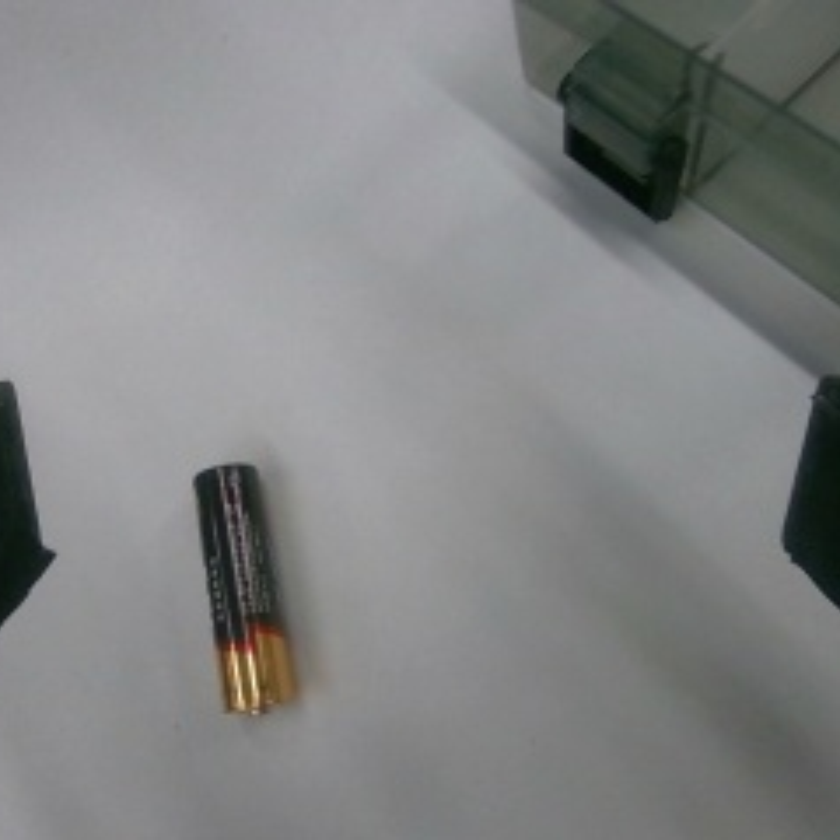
Prompt: Compute the real length of the battery. (in cm) Format: JSON
Response: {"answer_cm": 4.9}

